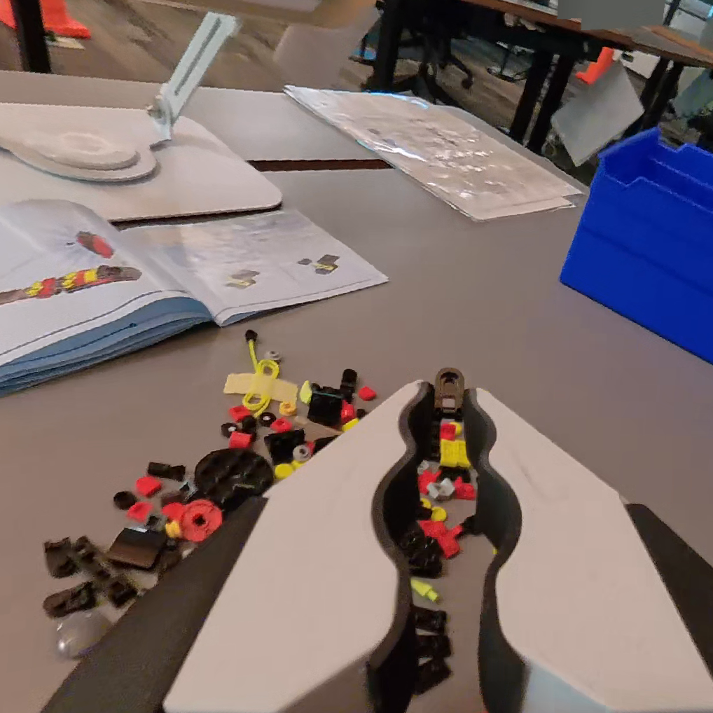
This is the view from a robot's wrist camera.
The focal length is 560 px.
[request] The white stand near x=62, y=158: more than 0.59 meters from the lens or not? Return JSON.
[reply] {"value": false}
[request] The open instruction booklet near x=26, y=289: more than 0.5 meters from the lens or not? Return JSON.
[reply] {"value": false}
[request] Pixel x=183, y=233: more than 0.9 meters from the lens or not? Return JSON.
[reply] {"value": false}
